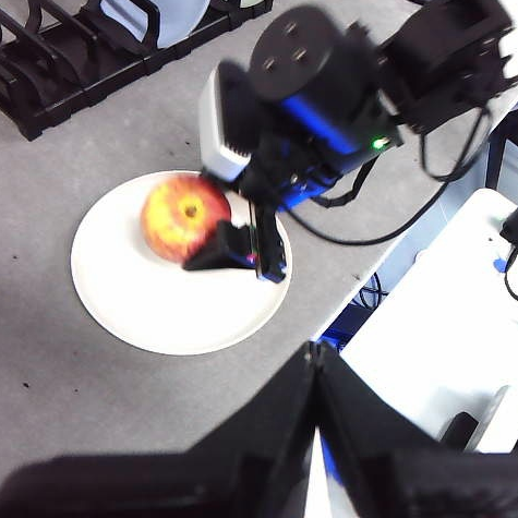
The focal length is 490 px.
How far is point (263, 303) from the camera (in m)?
0.48
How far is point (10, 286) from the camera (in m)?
0.44
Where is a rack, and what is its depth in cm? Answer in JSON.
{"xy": [35, 71], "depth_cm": 51.9}
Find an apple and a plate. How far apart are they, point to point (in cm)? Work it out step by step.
Apple: at (182, 216), depth ≈ 39.4 cm
Plate: at (145, 311), depth ≈ 44.8 cm
Difference in the image plane ≈ 9.4 cm
Depth difference = 44.8 − 39.4 = 5.4 cm
Straight-line distance = √(difference in the image plane² + depth difference²) = √(9.4² + 5.4²) = 10.8 cm
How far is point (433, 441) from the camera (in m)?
0.08
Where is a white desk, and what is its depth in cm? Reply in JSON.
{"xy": [471, 323], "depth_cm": 53.4}
